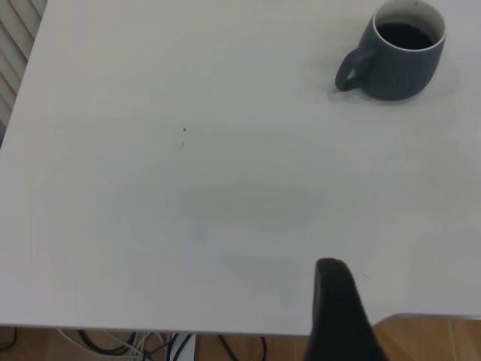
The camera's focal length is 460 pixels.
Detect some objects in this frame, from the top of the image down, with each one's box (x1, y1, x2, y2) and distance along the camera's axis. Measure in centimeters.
1. dark gray mug: [335, 0, 446, 100], 51.3 cm
2. black cable: [0, 327, 18, 352], 174.6 cm

